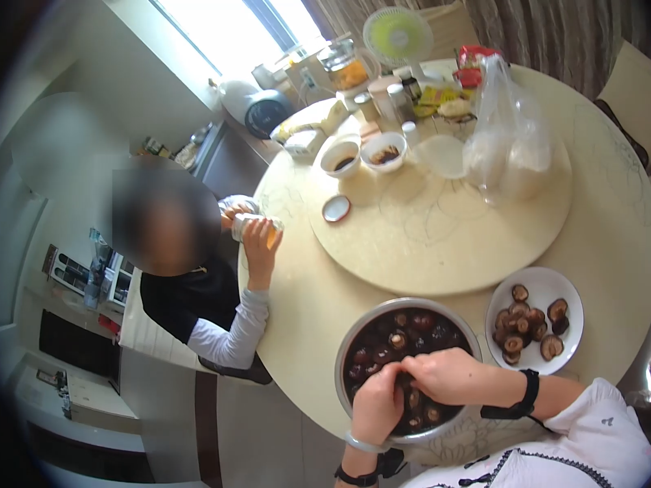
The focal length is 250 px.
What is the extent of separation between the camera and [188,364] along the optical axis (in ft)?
2.863

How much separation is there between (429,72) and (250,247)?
2.734 ft

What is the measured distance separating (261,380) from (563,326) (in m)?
0.910

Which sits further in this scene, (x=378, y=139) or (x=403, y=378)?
(x=378, y=139)

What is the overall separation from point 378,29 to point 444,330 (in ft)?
2.598

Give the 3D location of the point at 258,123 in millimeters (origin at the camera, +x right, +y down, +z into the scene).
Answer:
(-339, -582, 1092)

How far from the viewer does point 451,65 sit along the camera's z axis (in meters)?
0.661

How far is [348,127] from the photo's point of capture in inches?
28.04

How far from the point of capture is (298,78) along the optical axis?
104.2 centimetres

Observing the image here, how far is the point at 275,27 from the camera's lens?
3.709 ft

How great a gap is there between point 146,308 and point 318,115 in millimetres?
797

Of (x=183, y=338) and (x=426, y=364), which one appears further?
(x=183, y=338)

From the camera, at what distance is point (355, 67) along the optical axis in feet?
2.388

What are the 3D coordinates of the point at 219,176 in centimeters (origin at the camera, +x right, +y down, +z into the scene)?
(-53.0, -33.0, 112.9)

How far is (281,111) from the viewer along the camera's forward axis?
103.2 centimetres

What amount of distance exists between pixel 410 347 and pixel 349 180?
40.0 centimetres

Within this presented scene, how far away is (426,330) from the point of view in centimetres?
34.6

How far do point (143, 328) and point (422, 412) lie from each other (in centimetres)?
106.8

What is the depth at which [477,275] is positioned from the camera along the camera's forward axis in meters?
0.364

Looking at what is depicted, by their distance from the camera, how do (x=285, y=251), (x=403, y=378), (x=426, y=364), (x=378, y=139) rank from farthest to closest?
(x=285, y=251) > (x=378, y=139) > (x=403, y=378) > (x=426, y=364)

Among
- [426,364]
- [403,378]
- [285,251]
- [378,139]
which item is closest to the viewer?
[426,364]

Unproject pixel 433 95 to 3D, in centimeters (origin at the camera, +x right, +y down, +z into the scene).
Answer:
(29.7, -42.2, 56.6)
